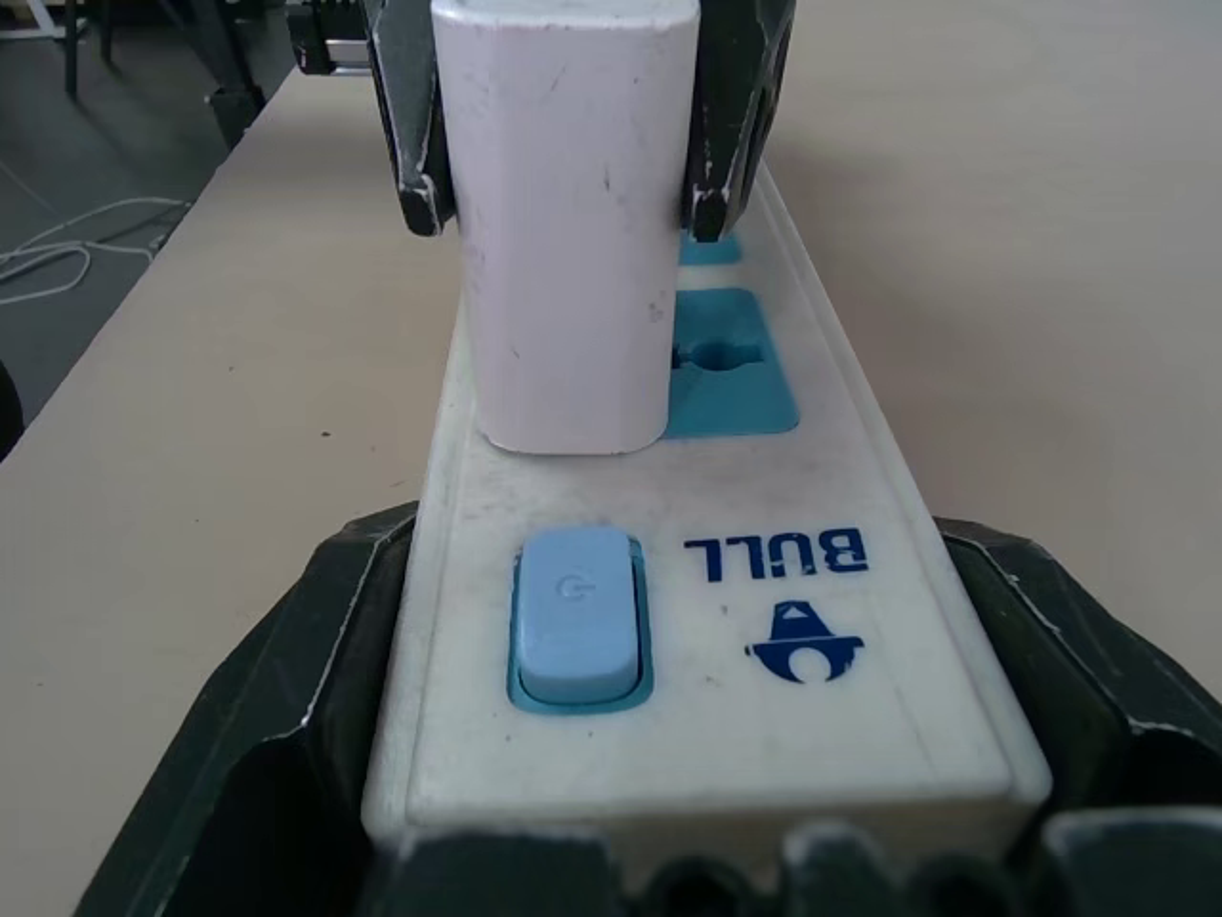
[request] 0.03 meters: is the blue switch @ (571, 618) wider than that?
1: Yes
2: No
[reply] 2
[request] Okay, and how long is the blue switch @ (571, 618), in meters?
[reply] 0.017 meters
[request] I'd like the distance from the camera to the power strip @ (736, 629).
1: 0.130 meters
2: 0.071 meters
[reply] 2
